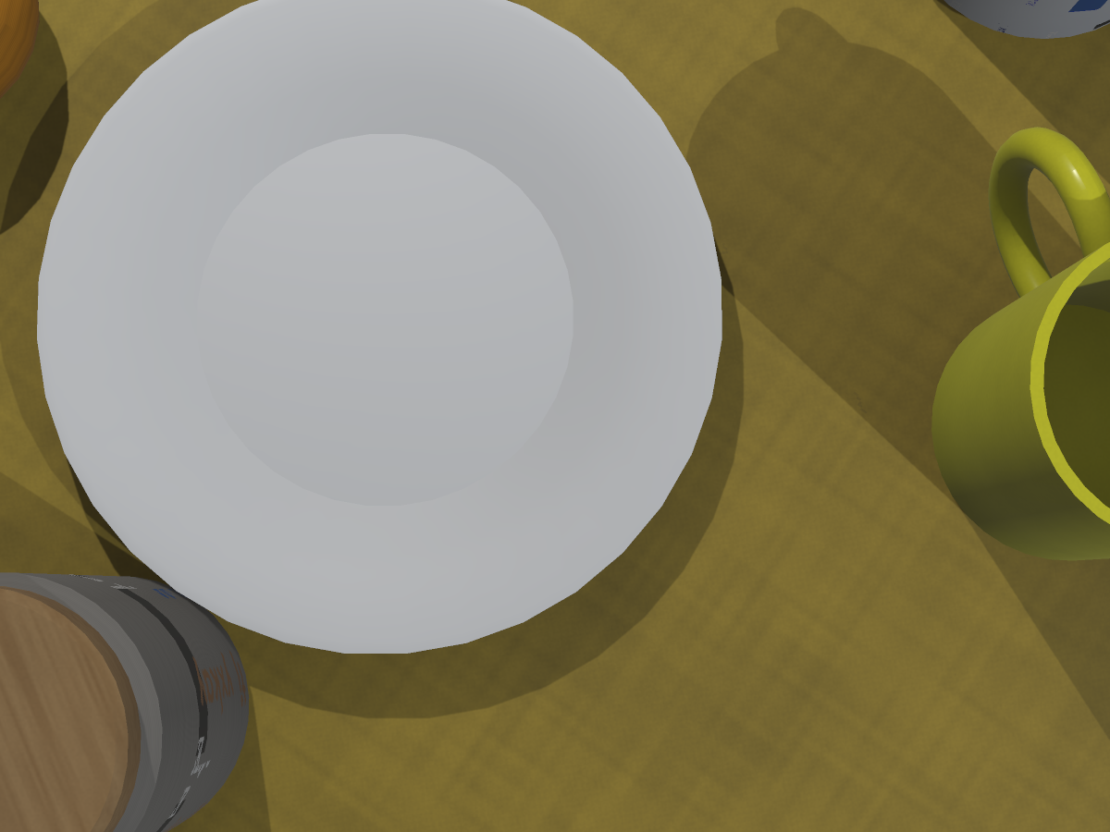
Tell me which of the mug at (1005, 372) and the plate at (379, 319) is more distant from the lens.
The plate

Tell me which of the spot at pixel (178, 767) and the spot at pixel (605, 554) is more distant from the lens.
The spot at pixel (605, 554)

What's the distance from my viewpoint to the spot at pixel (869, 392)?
491 mm

